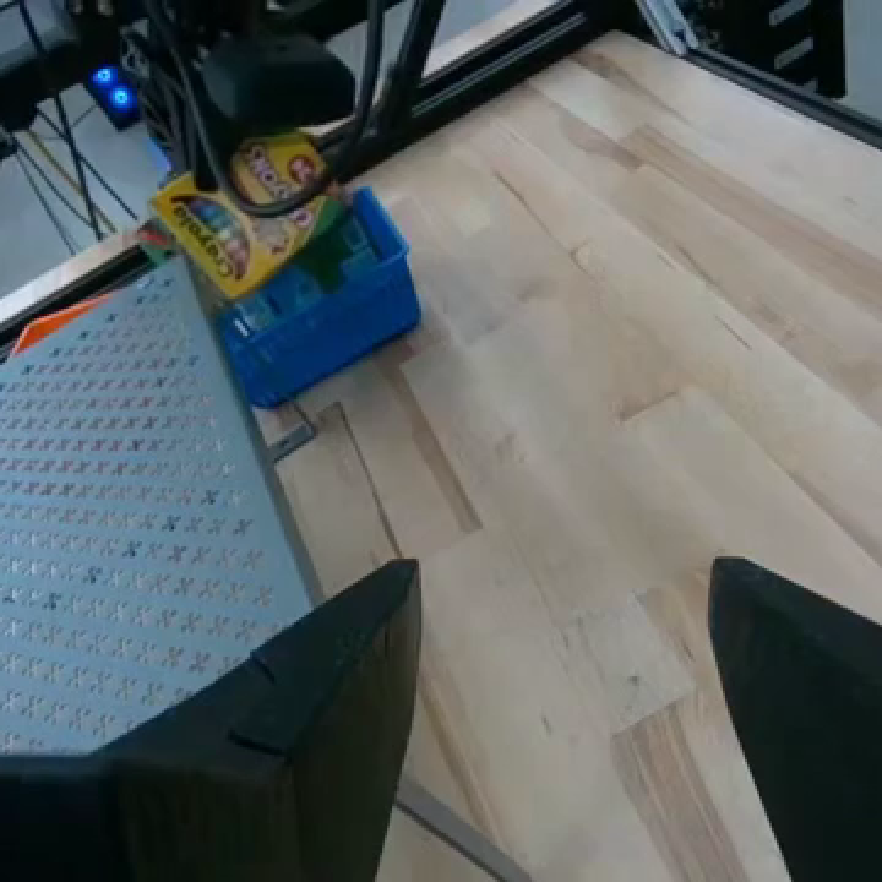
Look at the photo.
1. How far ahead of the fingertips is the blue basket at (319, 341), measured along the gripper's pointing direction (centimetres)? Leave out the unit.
39.5
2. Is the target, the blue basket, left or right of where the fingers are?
left
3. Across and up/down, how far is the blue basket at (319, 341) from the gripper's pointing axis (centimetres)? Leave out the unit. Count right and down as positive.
[-12.3, 5.1]
